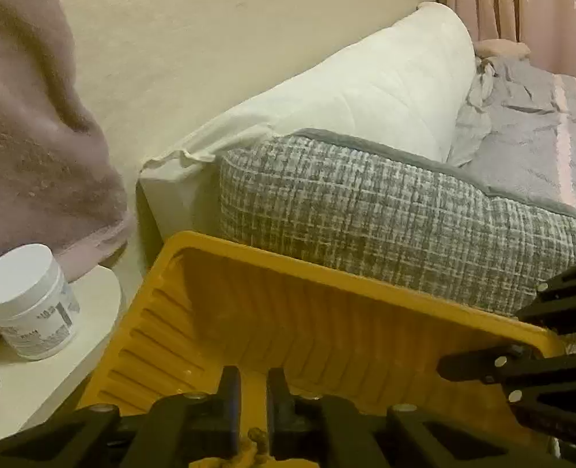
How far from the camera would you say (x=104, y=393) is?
249mm

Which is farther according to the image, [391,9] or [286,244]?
[391,9]

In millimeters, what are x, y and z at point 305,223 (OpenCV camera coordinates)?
(14, -8, 334)

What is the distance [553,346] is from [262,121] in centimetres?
32.9

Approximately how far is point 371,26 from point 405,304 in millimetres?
987

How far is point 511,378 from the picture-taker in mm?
178

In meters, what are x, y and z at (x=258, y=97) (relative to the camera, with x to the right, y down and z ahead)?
(-0.031, -0.153, 0.464)

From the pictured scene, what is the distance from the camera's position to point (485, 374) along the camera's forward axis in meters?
0.202

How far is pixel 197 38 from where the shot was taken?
0.473 meters

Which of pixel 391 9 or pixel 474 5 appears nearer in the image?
pixel 391 9

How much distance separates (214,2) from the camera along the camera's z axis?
19.06 inches

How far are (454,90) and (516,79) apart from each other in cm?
52.4

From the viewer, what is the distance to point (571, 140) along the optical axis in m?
0.899

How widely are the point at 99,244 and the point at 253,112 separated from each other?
200mm

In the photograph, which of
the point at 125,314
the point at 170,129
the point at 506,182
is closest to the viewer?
the point at 125,314

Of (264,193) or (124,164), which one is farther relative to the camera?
(124,164)

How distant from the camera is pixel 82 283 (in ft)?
1.021

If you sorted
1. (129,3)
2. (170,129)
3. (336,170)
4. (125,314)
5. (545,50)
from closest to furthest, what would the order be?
(125,314) < (336,170) < (129,3) < (170,129) < (545,50)

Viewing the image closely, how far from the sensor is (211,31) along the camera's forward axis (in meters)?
0.493

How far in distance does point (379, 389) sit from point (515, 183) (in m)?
0.640

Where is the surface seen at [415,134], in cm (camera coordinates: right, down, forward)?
(18.4, -14.5, 58.8)

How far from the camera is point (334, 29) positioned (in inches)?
31.92

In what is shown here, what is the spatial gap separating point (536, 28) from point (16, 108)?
2143 millimetres
